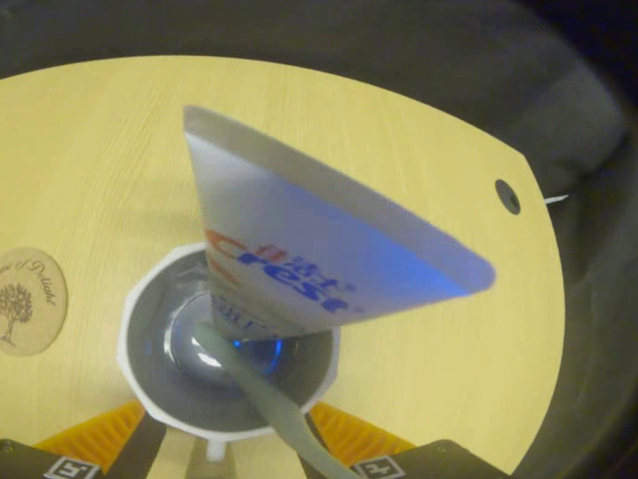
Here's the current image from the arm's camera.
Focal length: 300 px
How far away does point column 351, row 424 sit from the point where this was shot?
=> about 10.5 cm
Tell me the distance from the viewpoint to the white cup located at column 141, row 388.
=> about 6.8 cm
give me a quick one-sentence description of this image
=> A gripper's wrist camera looks down at a white-rimmed cup holding a Crest toothpaste tube and a grey-green handled item, with a round coaster off to the left.
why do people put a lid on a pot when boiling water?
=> It traps heat so the water boils faster.
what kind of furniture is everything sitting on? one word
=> Table
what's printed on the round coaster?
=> It has a tree design with lettering curved above it.
